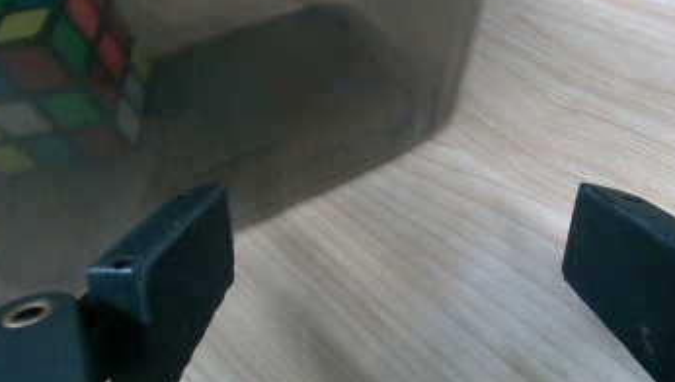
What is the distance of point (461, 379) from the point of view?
11.7 cm

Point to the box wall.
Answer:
[266, 78]

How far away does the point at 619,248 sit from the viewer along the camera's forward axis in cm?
7.9

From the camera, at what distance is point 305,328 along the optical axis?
0.13 metres

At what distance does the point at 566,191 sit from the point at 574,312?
45 mm

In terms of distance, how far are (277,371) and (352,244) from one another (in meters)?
0.05

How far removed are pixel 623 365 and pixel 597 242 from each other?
0.174 ft

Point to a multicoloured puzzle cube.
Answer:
(36, 57)

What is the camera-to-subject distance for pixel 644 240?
0.239 feet

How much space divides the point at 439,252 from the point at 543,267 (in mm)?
33

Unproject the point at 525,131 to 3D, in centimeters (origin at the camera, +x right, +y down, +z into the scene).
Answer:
(7.6, -2.4, 16.7)

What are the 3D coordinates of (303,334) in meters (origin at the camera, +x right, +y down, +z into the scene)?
(-0.010, 0.043, 0.129)

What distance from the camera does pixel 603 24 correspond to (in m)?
0.20

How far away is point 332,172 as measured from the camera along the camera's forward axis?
0.17 meters

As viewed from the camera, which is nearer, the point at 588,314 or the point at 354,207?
the point at 588,314

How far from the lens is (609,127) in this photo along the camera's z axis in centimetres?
16.4

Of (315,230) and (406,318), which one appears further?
(315,230)

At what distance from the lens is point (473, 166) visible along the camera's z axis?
0.524 ft

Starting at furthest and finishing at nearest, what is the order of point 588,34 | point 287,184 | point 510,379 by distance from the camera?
point 588,34, point 287,184, point 510,379
